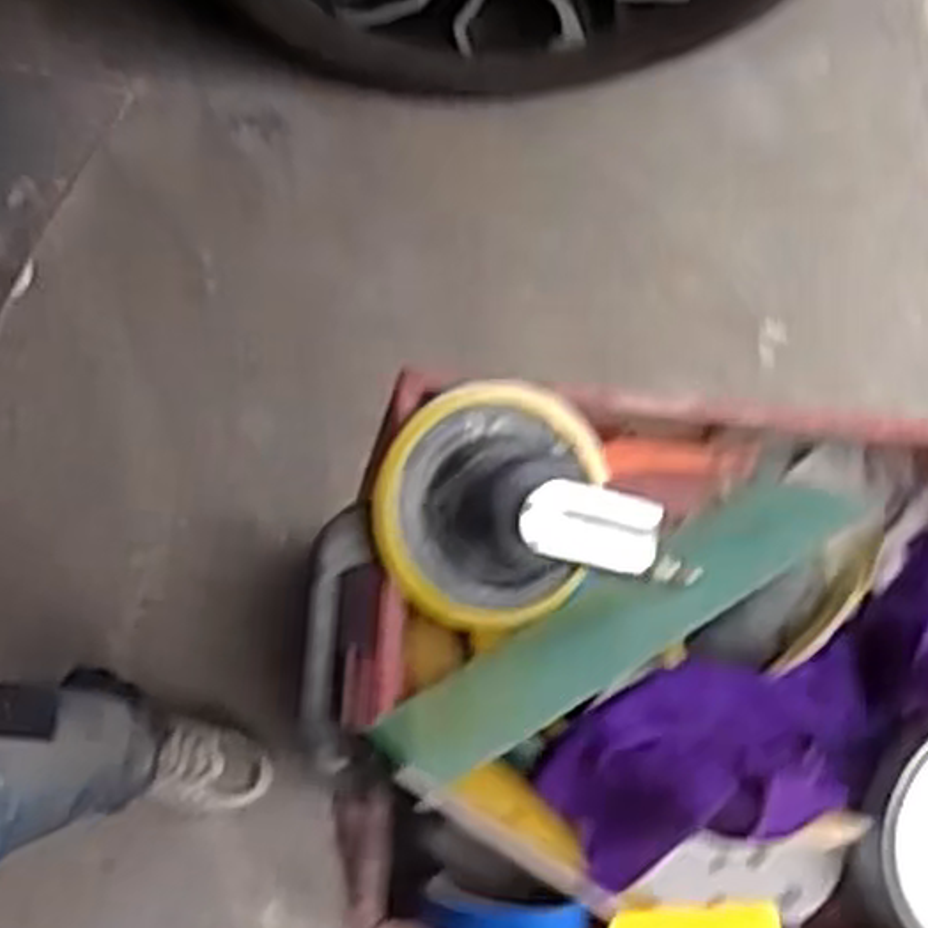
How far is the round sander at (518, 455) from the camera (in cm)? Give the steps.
Edges: (370, 509), (661, 509)
Real size ≈ 17.2 cm
Size in pixels = 661 - 370 = 291 px
Focal length ≈ 1250 px
Distance = focal length × real size / size in pixels = 1250 × 17.2 / 291 = 73.9 cm
